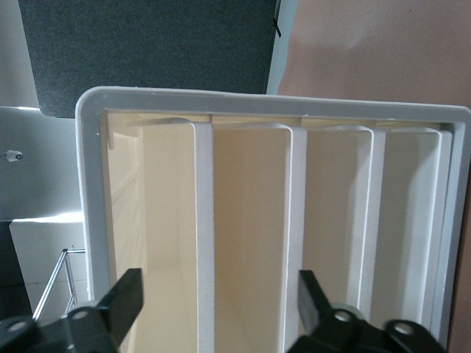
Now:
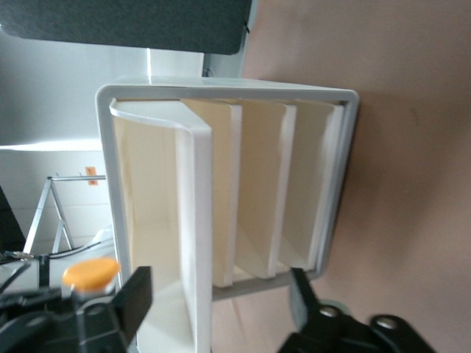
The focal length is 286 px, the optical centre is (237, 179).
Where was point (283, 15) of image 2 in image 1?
[324, 53]
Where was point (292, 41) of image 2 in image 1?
[339, 77]
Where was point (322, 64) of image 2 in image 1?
[391, 91]
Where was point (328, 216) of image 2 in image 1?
[440, 306]
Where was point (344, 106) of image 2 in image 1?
[453, 132]
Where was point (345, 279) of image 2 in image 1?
out of view
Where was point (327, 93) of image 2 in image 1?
[430, 110]
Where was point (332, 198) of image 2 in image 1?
[444, 276]
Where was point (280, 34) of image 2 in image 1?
[321, 74]
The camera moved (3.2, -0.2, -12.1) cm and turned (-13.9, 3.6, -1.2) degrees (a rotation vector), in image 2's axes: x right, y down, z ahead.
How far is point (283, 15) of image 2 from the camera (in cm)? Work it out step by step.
Same point in image 1: (324, 53)
Lens distortion: small
Without the rotation = (324, 53) rotated by (13.9, -3.6, 1.2) degrees = (320, -36)
Disparity in y = -36 - 15 = -51 px
Pixels from centre = -36 - 179 = -215 px
Depth = (focal length * move down - pixels from centre * move ahead) / disparity = (286 * (-0.2) - (-215) * (-12.1)) / (-51) = (-57.2 - 2601.5) / (-51) = -2658.7 / (-51) = 52.1 cm
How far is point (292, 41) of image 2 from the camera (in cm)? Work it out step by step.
Same point in image 1: (339, 77)
Lens distortion: small
Without the rotation = (339, 77) rotated by (13.9, -3.6, 1.2) degrees = (334, -5)
Disparity in y = -5 - 41 = -46 px
Pixels from centre = -5 - 179 = -184 px
Depth = (focal length * move down - pixels from centre * move ahead) / disparity = (286 * (-0.2) - (-184) * (-12.1)) / (-46) = (-57.2 - 2226.4) / (-46) = -2283.6 / (-46) = 49.6 cm
